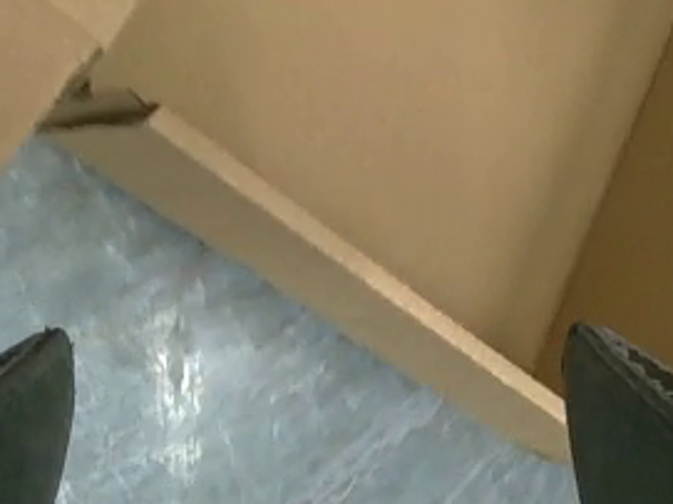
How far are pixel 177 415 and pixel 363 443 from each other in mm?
77

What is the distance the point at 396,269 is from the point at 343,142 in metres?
0.043

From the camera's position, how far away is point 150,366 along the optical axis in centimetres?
25.3

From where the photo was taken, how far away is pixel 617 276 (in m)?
0.326

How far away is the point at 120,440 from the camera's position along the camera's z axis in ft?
0.818

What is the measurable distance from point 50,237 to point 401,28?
0.122m

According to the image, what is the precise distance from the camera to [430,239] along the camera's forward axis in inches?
11.90

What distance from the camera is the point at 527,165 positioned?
327mm

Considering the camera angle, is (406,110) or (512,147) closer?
(406,110)

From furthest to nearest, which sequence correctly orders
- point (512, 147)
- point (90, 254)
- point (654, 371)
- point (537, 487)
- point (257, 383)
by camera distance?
point (537, 487) > point (512, 147) > point (257, 383) > point (90, 254) > point (654, 371)

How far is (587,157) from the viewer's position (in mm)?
345

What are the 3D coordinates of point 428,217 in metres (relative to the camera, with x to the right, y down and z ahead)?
(0.028, -0.011, 0.301)

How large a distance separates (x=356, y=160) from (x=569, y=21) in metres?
0.106

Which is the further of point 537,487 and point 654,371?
point 537,487

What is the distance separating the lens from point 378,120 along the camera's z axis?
28.5 cm

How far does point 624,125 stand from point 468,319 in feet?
0.336

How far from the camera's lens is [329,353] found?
0.298 metres

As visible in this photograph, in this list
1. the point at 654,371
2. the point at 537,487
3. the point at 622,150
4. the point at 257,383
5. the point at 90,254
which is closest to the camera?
the point at 654,371

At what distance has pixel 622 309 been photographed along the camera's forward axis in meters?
0.317

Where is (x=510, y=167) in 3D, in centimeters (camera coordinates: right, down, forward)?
(5.7, -2.8, 32.2)

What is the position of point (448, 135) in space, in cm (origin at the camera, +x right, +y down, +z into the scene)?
(3.5, -3.6, 30.4)

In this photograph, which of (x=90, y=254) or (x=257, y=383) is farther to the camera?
(x=257, y=383)

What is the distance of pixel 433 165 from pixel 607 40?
0.312 ft
